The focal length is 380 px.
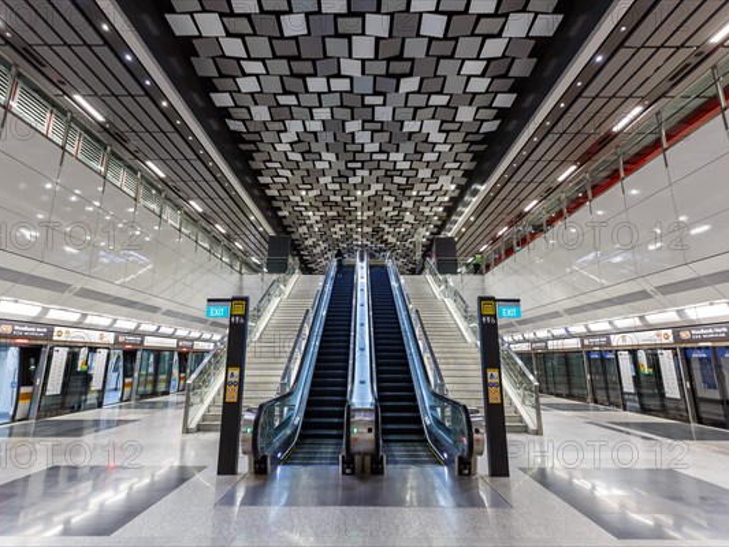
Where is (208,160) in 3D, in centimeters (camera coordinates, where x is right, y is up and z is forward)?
(-401, 290, 975)

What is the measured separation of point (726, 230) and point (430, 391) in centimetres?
491

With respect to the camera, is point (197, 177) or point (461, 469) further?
point (197, 177)

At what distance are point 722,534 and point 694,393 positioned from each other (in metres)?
7.19

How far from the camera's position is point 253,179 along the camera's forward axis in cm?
1259

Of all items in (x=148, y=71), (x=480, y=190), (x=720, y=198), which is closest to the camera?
(x=720, y=198)

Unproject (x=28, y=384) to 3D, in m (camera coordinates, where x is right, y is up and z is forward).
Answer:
(-7.74, -2.56, 8.70)

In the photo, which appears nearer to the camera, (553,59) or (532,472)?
(532,472)

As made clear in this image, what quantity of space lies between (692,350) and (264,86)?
11000mm

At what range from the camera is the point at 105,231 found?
7966 millimetres

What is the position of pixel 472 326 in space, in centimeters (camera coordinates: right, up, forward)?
(252, -123, 893)

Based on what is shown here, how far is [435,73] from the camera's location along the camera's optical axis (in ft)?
25.7

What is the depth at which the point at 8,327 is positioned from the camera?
7.50m

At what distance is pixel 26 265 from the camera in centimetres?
629

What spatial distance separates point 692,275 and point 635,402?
5379 millimetres

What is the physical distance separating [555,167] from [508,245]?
432cm

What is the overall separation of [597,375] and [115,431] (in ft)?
41.7

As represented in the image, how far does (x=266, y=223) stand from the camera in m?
15.5

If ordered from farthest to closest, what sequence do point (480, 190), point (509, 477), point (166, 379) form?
point (166, 379) > point (480, 190) > point (509, 477)

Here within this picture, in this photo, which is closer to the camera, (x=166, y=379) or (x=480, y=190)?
(x=480, y=190)

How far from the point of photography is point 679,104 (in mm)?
6387

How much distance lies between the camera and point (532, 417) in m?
6.83

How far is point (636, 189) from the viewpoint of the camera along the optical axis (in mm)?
7199
